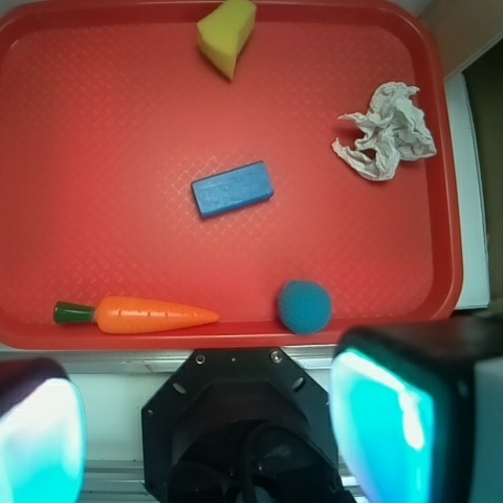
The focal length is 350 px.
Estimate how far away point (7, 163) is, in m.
0.281
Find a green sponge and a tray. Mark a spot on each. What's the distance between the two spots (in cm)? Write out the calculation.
Green sponge: pixel (227, 35), depth ~ 27.0 cm
Tray: pixel (102, 158), depth ~ 28.5 cm
Offset across the image ~ 14.2 cm
Depth offset = 28.5 - 27.0 = 1.5 cm
Distance = sqrt(offset across the image**2 + depth offset**2) = sqrt(14.2**2 + 1.5**2) = 14.3 cm
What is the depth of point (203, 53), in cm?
29.5
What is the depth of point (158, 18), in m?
0.293
